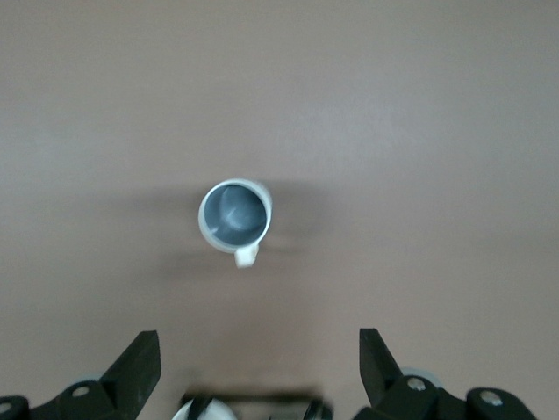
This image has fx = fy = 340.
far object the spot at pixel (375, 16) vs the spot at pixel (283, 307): the spot at pixel (283, 307)
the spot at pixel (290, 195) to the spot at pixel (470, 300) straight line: 0.307 metres
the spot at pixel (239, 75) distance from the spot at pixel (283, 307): 0.337 metres
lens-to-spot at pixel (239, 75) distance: 0.461 metres
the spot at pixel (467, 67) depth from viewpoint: 0.446 metres
